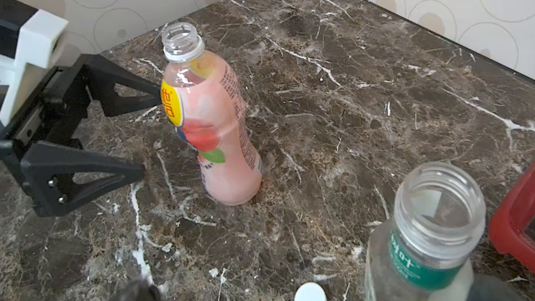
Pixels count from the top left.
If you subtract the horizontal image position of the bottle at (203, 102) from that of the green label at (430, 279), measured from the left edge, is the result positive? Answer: Yes
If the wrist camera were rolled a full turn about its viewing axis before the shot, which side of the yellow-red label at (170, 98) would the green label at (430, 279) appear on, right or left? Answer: Right
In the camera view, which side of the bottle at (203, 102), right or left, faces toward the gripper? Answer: Right
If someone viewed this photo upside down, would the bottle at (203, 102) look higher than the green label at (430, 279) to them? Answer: No
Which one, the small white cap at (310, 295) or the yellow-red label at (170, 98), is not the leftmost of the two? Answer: The small white cap
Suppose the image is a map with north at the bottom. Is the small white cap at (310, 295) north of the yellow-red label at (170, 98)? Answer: Yes
